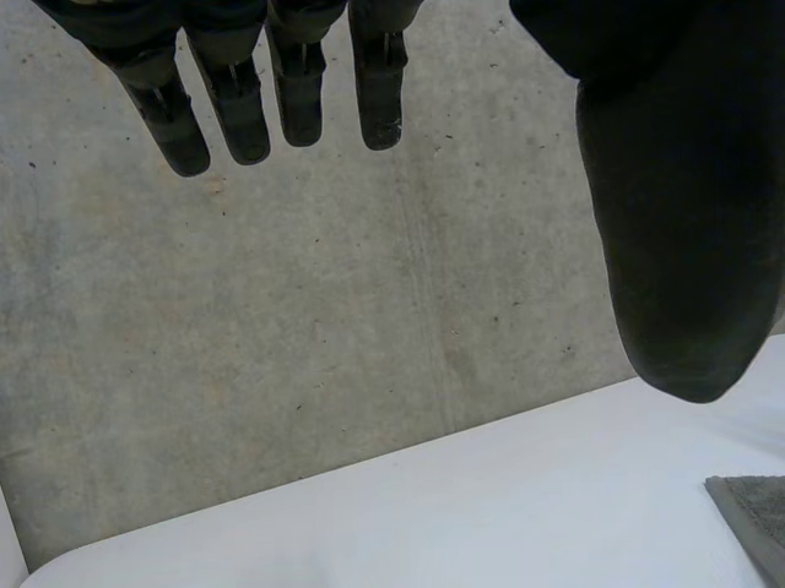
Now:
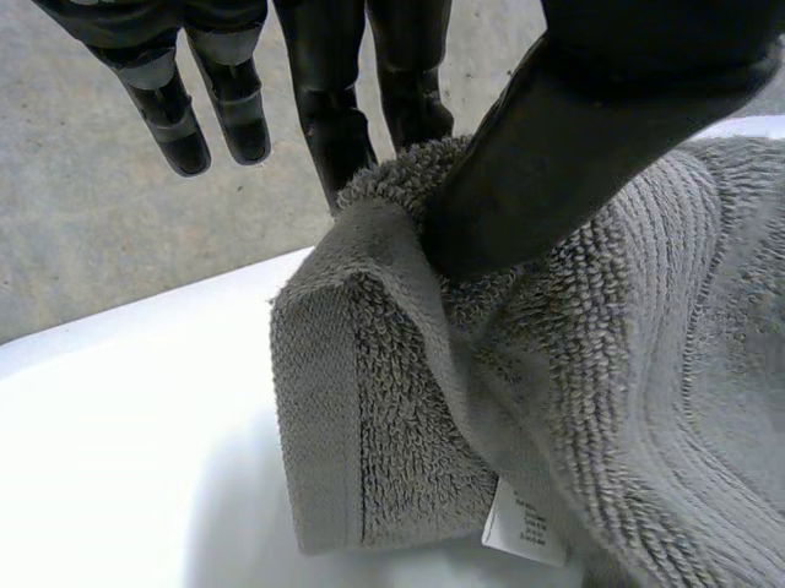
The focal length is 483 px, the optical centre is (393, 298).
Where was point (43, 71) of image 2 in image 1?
[146, 312]
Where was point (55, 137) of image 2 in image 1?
[145, 365]
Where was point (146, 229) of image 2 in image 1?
[209, 444]
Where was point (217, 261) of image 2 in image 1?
[271, 475]
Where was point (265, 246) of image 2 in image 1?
[317, 461]
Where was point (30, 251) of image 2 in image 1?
[104, 464]
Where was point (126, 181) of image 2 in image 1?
[199, 402]
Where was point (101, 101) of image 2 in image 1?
[188, 334]
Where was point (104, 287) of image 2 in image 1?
[163, 498]
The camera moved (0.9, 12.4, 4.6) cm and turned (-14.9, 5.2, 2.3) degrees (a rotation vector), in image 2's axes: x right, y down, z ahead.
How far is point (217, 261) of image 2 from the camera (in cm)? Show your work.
Same point in image 1: (271, 475)
Lens distortion: small
Without the rotation = (271, 475) rotated by (14.9, -5.2, -2.3) degrees = (236, 350)
Parallax in y = 350 - 261 = 89 px
Pixels from centre = 350 - 298 = 52 px
Depth = (focal length × move down - pixels from centre × move ahead) / parallax = (483 × 12.4 - 52 × 4.6) / 89 = (5989.2 - 239.2) / 89 = 5750 / 89 = 64.6 cm
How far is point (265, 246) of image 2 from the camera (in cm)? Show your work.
Same point in image 1: (317, 461)
Lens distortion: small
Without the rotation = (317, 461) rotated by (14.9, -5.2, -2.3) degrees = (280, 335)
Parallax in y = 335 - 246 = 89 px
Pixels from centre = 335 - 298 = 37 px
Depth = (focal length × move down - pixels from centre × move ahead) / parallax = (483 × 12.4 - 37 × 4.6) / 89 = (5989.2 - 170.2) / 89 = 5819 / 89 = 65.4 cm
